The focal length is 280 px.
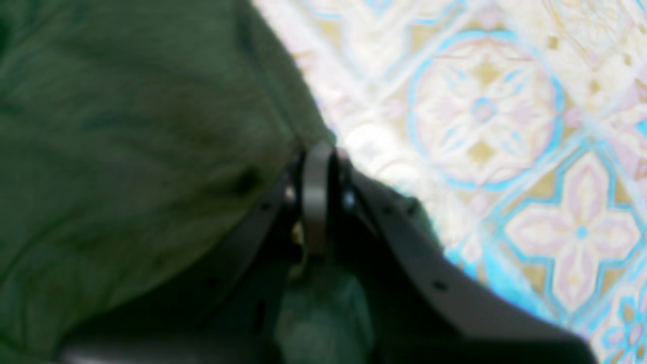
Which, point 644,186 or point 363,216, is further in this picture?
point 644,186

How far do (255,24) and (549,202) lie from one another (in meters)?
0.19

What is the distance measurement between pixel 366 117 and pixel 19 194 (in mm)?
188

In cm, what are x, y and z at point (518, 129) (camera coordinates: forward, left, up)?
(15.7, -11.1, 3.0)

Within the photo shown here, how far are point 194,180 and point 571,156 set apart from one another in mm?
211

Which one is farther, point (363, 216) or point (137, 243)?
point (137, 243)

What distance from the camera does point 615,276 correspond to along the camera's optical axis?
162mm

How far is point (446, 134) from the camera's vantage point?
0.513 ft

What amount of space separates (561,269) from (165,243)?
22.5 cm

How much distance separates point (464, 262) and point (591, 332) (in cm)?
9.1

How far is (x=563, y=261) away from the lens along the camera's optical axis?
161mm

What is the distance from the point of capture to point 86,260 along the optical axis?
0.15 m

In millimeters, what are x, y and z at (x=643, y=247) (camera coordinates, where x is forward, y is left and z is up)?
(161, -191, -39)

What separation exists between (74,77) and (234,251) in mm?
144

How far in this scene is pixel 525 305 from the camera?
0.16 meters

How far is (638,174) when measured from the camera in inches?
6.26

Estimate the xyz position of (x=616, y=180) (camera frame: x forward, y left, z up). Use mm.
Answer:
(159, -171, 1)

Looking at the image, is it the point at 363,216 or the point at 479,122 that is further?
the point at 479,122

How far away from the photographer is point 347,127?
0.15 metres

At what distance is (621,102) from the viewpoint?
15.7 cm

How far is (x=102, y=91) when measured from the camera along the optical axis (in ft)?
0.46
